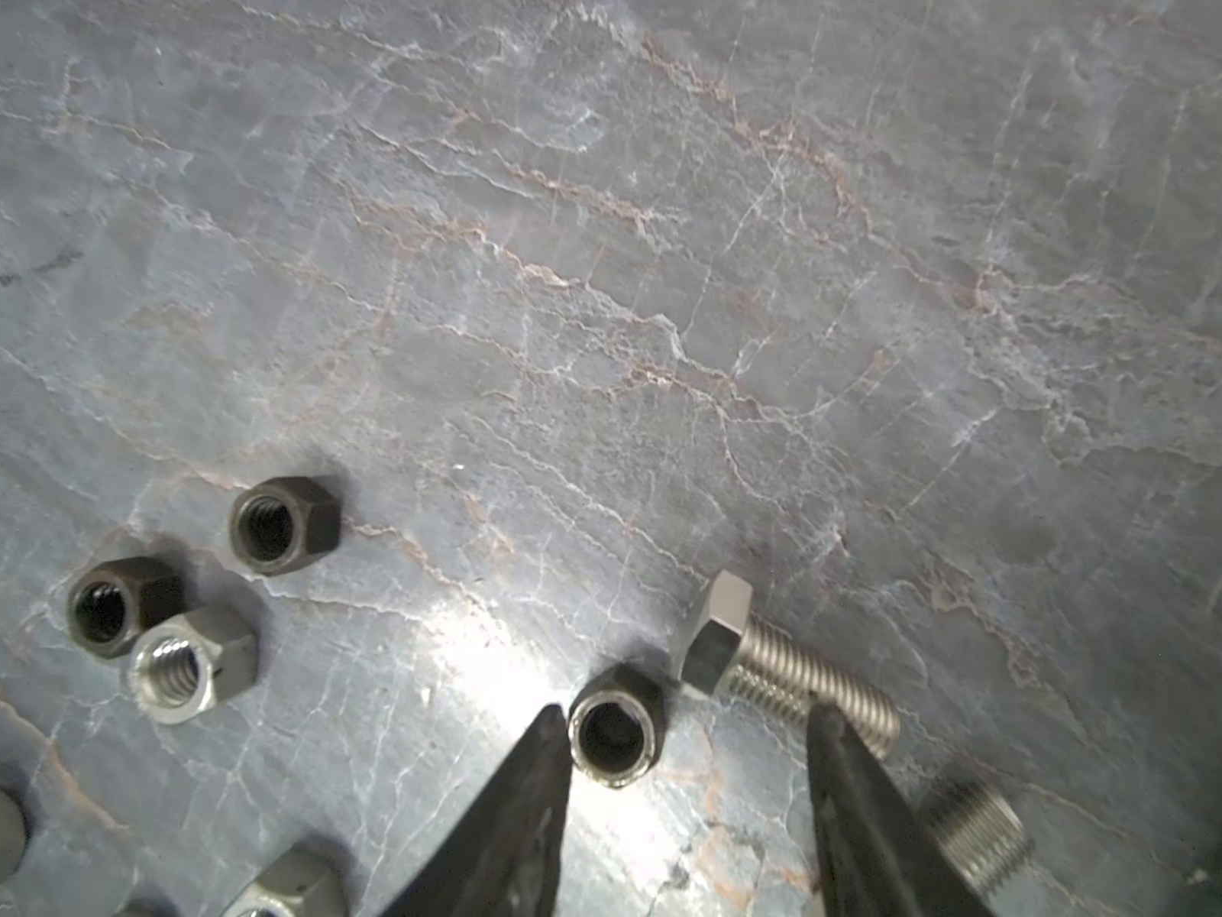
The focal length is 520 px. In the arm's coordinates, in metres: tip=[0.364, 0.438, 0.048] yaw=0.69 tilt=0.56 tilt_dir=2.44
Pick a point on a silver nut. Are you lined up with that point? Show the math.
Silver nut: pixel (187, 666)
Where the gripper would land: (691, 690)
Error right in the image ~ -0.136 m
Error up in the image ~ -0.002 m
Image right, in the arm's axes = (cos(yaw), sin(yaw)) = (cos(0.69), sin(0.69)) = (0.771, 0.637)
Image up, in the arm's axes = (-sin(yaw), cos(yaw)) = (-0.637, 0.771)
Move = error right * image right + error up * image up = -0.136 * (0.771, 0.637) + (-0.002) * (-0.637, 0.771) = (-0.104, -0.088) m
New position = tip + move = (0.364, 0.438) + (-0.104, -0.088) = (0.260, 0.350) m
Length of the move = sqrt((-0.104)**2 + (-0.088)**2) = 0.136 m
Lined up (within 0.02 m)? 0.136 >= 0.02, so no
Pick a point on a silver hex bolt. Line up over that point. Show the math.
Silver hex bolt: pixel (792, 675)
Where the gripper would land: (691, 690)
Error right in the image ~ 0.023 m
Error up in the image ~ 0.004 m
Image right, in the arm's axes = (cos(yaw), sin(yaw)) = (cos(0.69), sin(0.69)) = (0.771, 0.637)
Image up, in the arm's axes = (-sin(yaw), cos(yaw)) = (-0.637, 0.771)
Move = error right * image right + error up * image up = 0.023 * (0.771, 0.637) + 0.004 * (-0.637, 0.771) = (0.015, 0.018) m
New position = tip + move = (0.364, 0.438) + (0.015, 0.018) = (0.379, 0.456) m
Length of the move = sqrt(0.015**2 + 0.018**2) = 0.023 m
Already lined up (within 0.02 m)? 0.023 >= 0.02, so no
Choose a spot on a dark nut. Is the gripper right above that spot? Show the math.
Dark nut: pixel (615, 733)
Where the gripper would land: (691, 690)
Error right in the image ~ -0.019 m
Error up in the image ~ -0.013 m
Image right, in the arm's axes = (cos(yaw), sin(yaw)) = (cos(0.69), sin(0.69)) = (0.771, 0.637)
Image up, in the arm's axes = (-sin(yaw), cos(yaw)) = (-0.637, 0.771)
Move = error right * image right + error up * image up = -0.019 * (0.771, 0.637) + (-0.013) * (-0.637, 0.771) = (-0.006, -0.022) m
New position = tip + move = (0.364, 0.438) + (-0.006, -0.022) = (0.358, 0.416) m
Length of the move = sqrt((-0.006)**2 + (-0.022)**2) = 0.023 m
Lined up (within 0.02 m)? 0.023 >= 0.02, so no
